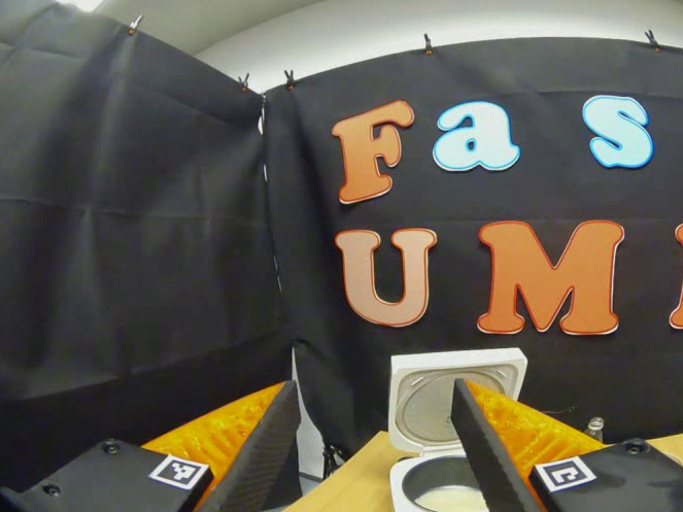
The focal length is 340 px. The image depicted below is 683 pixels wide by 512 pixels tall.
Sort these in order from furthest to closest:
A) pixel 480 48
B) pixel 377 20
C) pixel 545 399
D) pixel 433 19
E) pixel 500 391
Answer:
pixel 377 20, pixel 433 19, pixel 480 48, pixel 545 399, pixel 500 391

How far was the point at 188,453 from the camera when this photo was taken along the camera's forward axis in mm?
81

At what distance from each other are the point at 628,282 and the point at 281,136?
122.1 centimetres

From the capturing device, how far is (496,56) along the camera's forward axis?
0.706 meters

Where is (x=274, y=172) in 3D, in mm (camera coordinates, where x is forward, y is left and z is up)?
(1145, 247, 341)

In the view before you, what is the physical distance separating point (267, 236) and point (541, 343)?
0.930 metres

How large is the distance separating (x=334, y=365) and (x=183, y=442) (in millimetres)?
1075

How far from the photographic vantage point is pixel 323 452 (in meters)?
1.109

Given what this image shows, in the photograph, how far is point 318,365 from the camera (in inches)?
43.93

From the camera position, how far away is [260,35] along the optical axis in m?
1.265

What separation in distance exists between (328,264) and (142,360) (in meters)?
0.662

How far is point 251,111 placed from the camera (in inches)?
44.74

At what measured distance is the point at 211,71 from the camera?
3.066 feet

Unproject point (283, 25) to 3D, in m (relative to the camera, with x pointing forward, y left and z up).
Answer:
(1.195, 0.312, 1.246)

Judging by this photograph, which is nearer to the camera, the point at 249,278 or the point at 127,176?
the point at 127,176

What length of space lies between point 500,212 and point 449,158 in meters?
0.215

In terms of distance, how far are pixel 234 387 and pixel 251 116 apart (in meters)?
1.072

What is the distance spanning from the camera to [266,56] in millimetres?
1218

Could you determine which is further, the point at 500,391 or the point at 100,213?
the point at 100,213

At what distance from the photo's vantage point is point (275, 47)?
1195 mm

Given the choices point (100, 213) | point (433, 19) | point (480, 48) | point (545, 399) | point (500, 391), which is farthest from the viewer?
point (433, 19)

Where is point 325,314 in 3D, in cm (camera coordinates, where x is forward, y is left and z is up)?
(110.0, 5.8, -22.6)

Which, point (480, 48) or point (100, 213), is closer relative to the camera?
point (100, 213)
